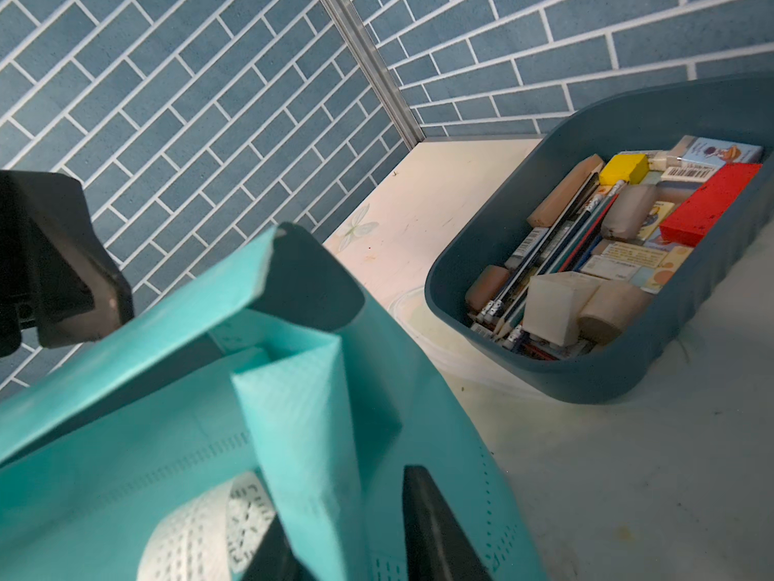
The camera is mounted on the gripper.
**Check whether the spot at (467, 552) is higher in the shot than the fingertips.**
no

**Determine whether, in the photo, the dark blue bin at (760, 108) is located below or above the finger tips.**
above

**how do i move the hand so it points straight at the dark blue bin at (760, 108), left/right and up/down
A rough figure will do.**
0.28 m right / 0.08 m up

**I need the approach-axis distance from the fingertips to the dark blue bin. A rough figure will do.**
0.21 m

